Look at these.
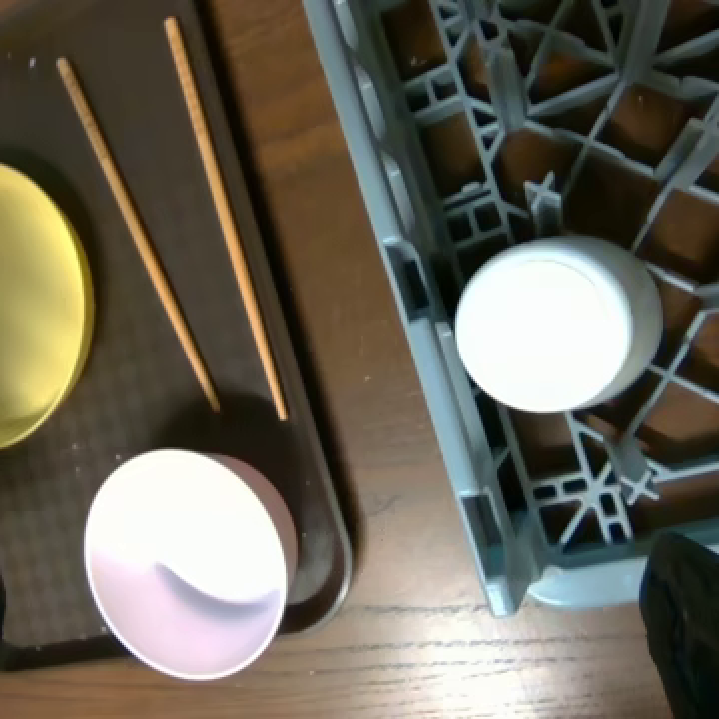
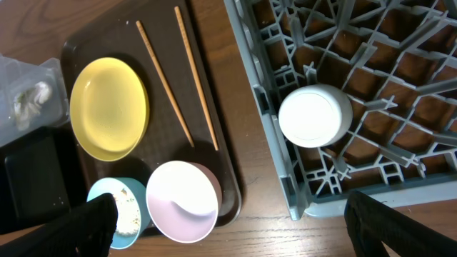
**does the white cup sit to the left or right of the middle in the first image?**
right

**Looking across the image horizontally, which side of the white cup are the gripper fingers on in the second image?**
left

